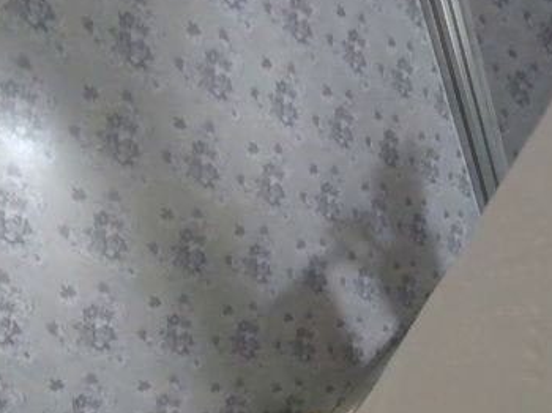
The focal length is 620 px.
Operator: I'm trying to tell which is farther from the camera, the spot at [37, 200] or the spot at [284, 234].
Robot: The spot at [284, 234] sits farther back.
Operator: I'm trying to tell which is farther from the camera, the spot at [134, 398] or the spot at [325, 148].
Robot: The spot at [325, 148] sits farther back.
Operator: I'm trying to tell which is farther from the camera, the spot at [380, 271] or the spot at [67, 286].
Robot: The spot at [380, 271] sits farther back.
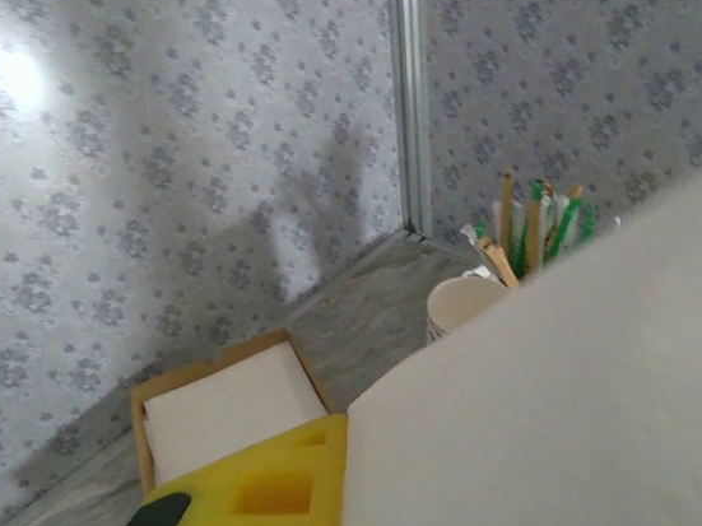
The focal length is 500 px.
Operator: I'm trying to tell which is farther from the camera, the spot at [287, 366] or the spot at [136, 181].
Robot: The spot at [287, 366] sits farther back.
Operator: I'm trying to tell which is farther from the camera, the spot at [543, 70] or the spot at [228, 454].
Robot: The spot at [543, 70] sits farther back.
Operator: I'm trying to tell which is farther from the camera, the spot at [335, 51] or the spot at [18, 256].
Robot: The spot at [335, 51] sits farther back.
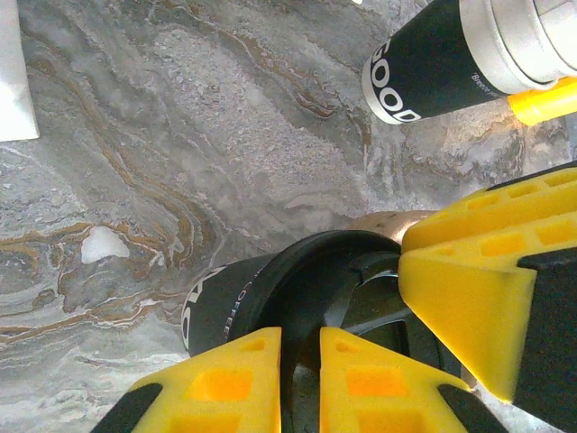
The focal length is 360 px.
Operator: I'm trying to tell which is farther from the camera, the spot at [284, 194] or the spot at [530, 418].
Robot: The spot at [530, 418] sits farther back.
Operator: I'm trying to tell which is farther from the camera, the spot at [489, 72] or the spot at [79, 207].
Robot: The spot at [489, 72] sits farther back.
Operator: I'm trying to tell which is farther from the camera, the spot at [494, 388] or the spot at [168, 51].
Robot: The spot at [168, 51] sits farther back.
